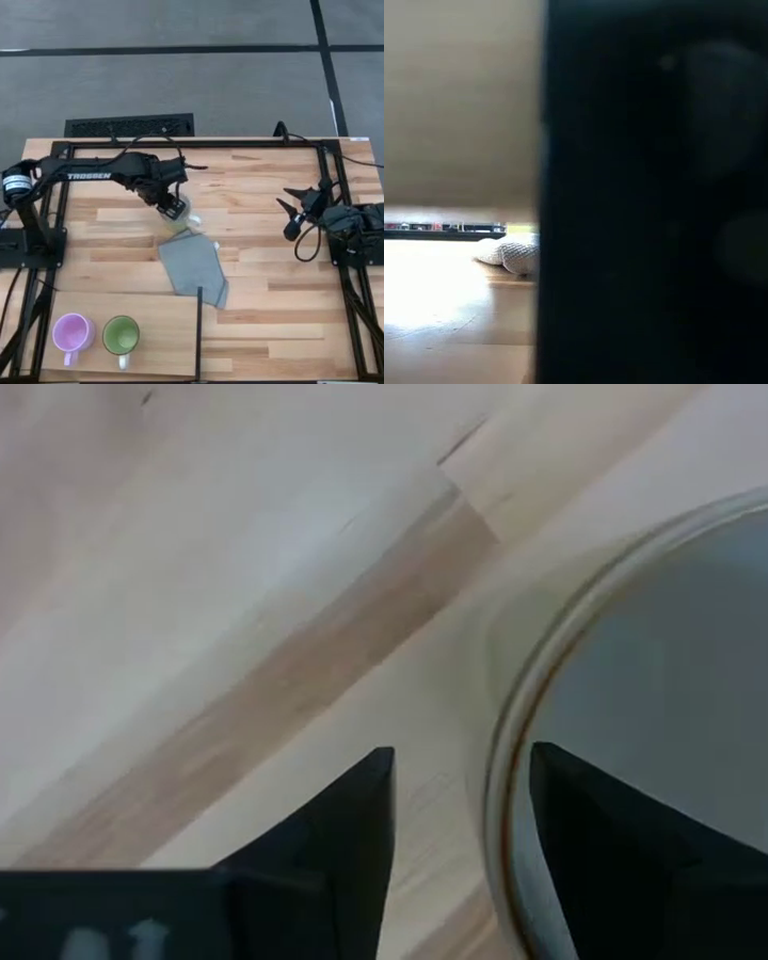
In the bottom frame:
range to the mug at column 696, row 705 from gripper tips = 11.9 centimetres
